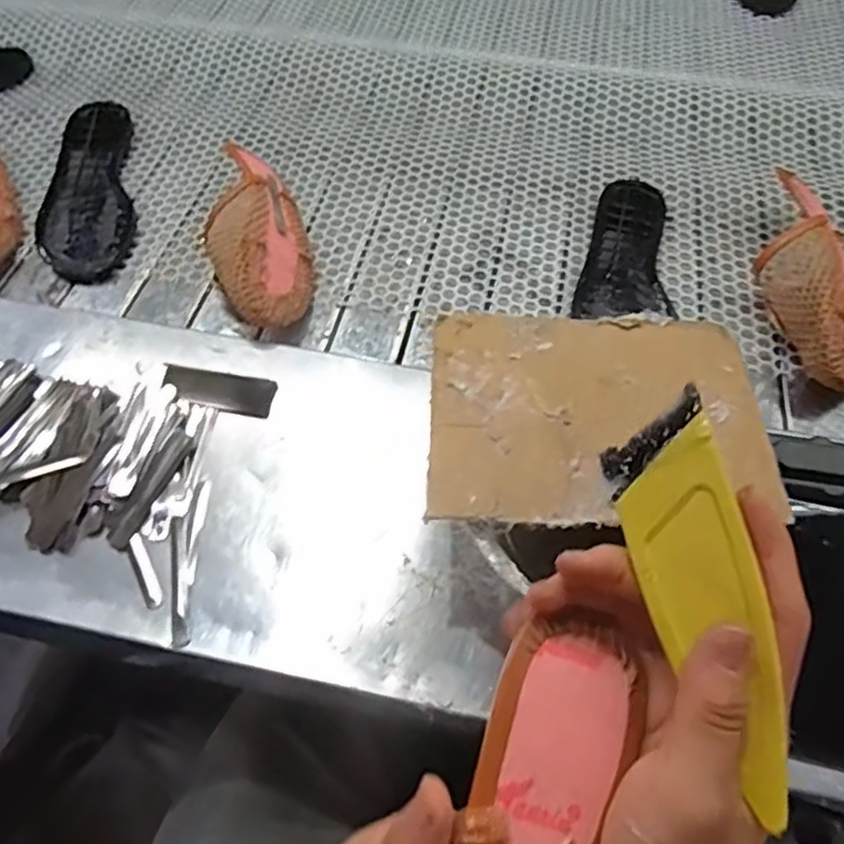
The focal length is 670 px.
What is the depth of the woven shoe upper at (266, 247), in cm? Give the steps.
Edges: (224, 144), (289, 327)
Real span ≈ 18.1 cm
Apparent span = sqrt((289 - 224)^2 + (327 - 144)^2) = 194 px
Depth = focal length * real span / apparent span = 670 * 18.1 / 194 = 62.5 cm
